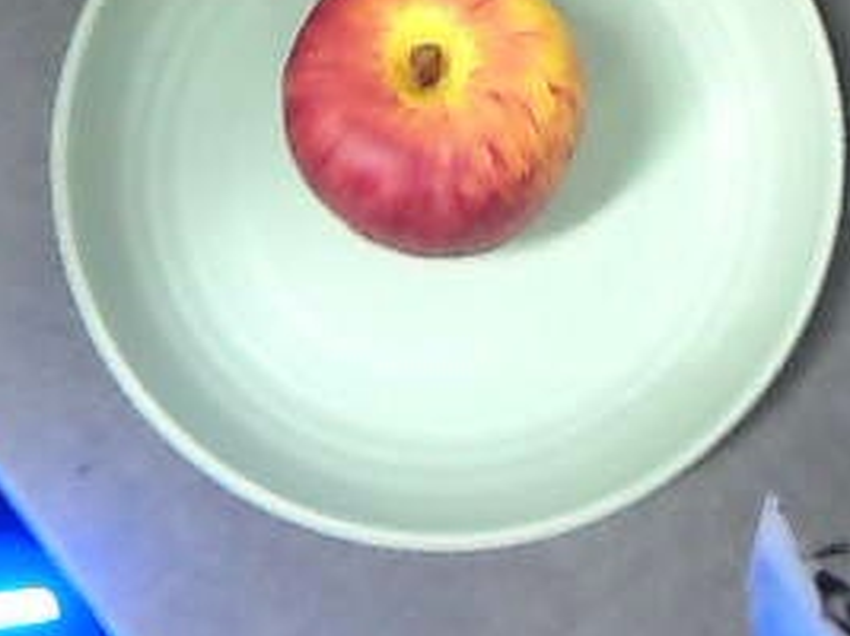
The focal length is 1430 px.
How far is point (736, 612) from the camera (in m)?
0.371
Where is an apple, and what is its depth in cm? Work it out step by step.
Location: (431, 87)
Edges: (284, 101), (584, 101)
Size in the image = 584 - 284 = 300 px
Physical size ~ 6.8 cm
Depth = focal length * physical size / size in the image = 1430 * 6.8 / 300 = 32.4 cm
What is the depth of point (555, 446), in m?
0.372
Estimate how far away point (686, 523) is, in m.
0.377
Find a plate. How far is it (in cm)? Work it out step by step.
Location: (389, 399)
Edges: (52, 160), (842, 160)
Size in the image = 842 - 52 = 790 px
Physical size ~ 19.9 cm
Depth = focal length * physical size / size in the image = 1430 * 19.9 / 790 = 36.0 cm
